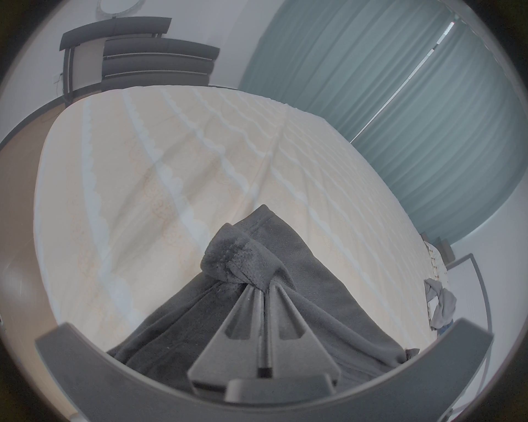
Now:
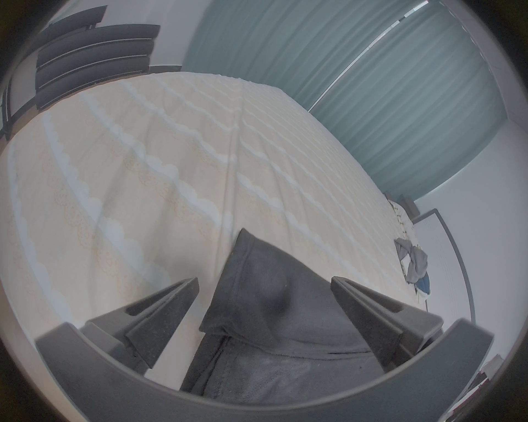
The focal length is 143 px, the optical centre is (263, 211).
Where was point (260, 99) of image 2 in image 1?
[303, 123]
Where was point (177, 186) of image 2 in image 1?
[221, 160]
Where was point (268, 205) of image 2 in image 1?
[293, 195]
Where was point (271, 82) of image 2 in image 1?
[316, 112]
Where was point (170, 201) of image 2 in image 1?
[213, 167]
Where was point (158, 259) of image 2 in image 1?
[191, 197]
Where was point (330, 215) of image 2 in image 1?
[355, 226]
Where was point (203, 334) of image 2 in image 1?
[200, 268]
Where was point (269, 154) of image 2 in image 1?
[302, 162]
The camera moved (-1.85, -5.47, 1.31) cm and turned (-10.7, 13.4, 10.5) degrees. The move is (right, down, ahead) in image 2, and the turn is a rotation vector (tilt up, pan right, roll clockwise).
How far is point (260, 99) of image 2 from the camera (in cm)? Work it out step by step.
Match in image 1: (303, 123)
Lens distortion: too large to triangulate
Depth ≈ 43.0 cm
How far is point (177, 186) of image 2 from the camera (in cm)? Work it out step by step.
Match in image 1: (221, 160)
Lens distortion: too large to triangulate
Depth ≈ 12.5 cm
